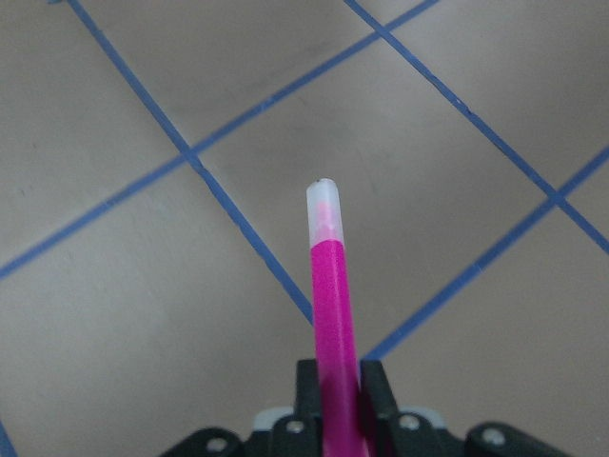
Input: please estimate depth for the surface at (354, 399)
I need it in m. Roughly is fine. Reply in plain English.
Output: In camera coordinates, the surface at (354, 399) has a depth of 0.15 m.
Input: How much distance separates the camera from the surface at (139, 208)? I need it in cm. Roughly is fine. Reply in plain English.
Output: Relative to the camera, the surface at (139, 208) sits at a depth of 39 cm.
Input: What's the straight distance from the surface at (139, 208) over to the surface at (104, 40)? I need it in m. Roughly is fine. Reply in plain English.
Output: The direct distance between the surface at (139, 208) and the surface at (104, 40) works out to 0.20 m.
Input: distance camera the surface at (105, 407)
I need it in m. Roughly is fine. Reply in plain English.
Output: From the viewpoint of this photo, the surface at (105, 407) is 0.34 m away.
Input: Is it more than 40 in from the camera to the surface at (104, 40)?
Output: No.
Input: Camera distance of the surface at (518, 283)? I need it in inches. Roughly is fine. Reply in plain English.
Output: The camera sees the surface at (518, 283) at a depth of 15 in.
